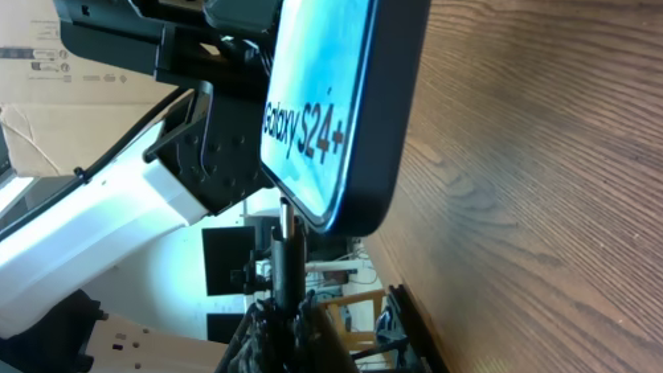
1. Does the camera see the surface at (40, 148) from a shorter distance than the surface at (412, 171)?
No
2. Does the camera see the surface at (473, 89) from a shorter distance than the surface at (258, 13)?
No
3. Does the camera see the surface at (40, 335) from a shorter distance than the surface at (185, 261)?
Yes
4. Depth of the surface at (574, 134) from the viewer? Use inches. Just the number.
10.9
